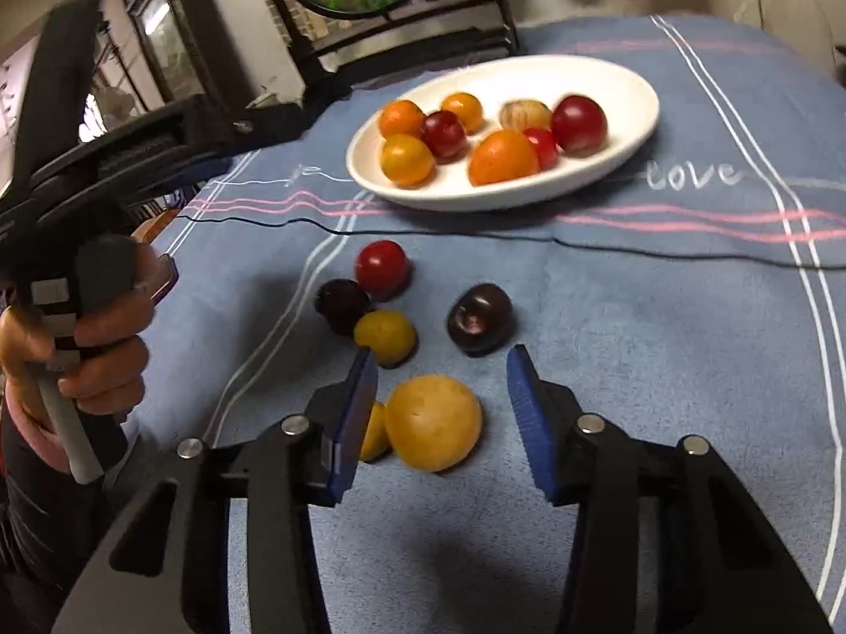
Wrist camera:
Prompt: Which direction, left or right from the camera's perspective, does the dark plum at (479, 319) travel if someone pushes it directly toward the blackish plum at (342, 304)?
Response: Left.

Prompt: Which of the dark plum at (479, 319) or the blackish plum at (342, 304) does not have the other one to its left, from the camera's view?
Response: The blackish plum.

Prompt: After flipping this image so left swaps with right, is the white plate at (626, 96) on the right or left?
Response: Left.

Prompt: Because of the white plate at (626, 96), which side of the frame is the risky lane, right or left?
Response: Right.

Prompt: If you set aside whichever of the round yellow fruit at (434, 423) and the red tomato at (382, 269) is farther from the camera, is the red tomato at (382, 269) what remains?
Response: No.

